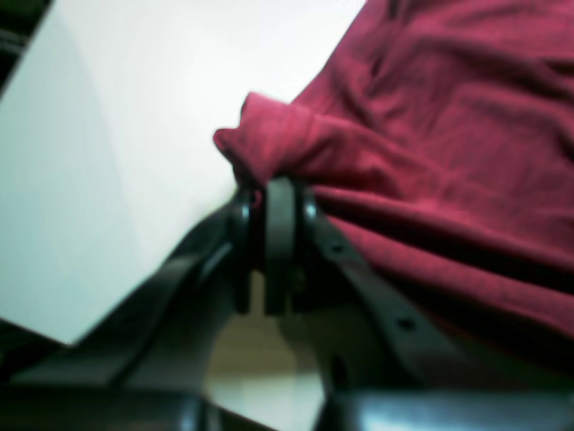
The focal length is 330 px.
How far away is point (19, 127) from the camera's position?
0.206m

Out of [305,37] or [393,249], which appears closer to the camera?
[393,249]

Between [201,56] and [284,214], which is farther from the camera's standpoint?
[201,56]

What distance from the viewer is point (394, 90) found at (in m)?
0.196

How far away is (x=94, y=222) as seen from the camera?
18.8cm

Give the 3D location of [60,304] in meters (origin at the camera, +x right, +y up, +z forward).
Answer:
(-0.129, -0.051, 0.176)

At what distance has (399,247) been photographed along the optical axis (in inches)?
6.20

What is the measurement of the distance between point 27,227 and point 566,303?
288 millimetres

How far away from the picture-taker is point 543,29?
226 millimetres

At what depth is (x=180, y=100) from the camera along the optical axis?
209mm

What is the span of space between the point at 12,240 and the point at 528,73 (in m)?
0.320

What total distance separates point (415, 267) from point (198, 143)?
0.142 m

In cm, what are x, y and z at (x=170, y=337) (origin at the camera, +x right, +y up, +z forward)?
(-2.3, -2.4, 6.2)

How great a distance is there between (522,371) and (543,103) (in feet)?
0.475

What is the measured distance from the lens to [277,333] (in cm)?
17.2

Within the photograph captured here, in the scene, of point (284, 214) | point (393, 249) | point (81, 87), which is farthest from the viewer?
point (81, 87)

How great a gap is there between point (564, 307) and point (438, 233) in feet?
0.199

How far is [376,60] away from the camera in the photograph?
0.202 meters

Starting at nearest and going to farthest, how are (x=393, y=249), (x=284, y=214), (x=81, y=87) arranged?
(x=284, y=214) → (x=393, y=249) → (x=81, y=87)

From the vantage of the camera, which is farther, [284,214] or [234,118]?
[234,118]

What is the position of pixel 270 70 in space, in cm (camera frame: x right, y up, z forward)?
(-1.1, 9.5, 21.4)

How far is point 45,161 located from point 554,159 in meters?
0.300

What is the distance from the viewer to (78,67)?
21.7 cm
